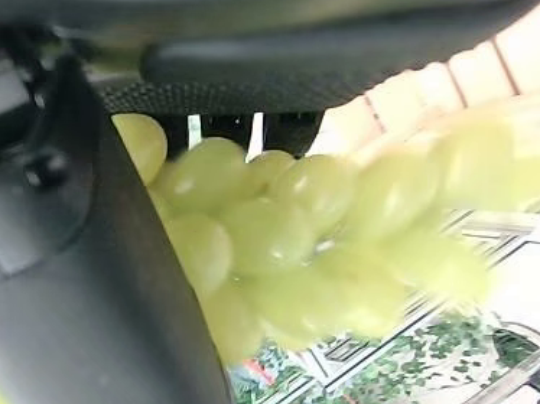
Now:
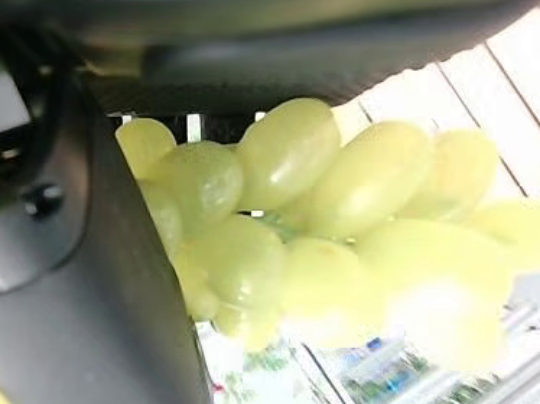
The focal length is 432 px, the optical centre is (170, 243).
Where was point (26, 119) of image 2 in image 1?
moved
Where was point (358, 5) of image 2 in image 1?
on the gripper
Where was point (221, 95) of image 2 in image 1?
on the gripper
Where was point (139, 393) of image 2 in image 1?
moved
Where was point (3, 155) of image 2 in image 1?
moved
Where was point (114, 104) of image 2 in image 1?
on the gripper
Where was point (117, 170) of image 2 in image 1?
on the gripper
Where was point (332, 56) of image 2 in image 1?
on the gripper
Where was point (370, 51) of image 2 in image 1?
on the gripper
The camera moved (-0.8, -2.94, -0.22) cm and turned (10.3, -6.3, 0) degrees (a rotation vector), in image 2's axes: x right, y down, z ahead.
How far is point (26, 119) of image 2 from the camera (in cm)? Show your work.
In image 1: it moved, so can't triangulate
Depth ≈ 5.0 cm
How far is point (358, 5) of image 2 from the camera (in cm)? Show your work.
In image 1: it moves with the camera, so can't triangulate
Depth ≈ 5.0 cm
